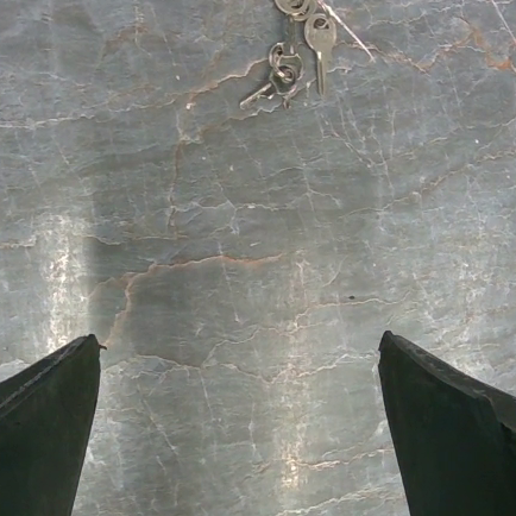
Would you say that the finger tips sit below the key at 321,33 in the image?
Yes.
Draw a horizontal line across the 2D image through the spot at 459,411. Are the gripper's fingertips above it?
Yes.
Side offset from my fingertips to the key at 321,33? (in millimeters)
Right: 41 mm.
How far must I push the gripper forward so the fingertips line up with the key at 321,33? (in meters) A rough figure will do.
Around 0.19 m.
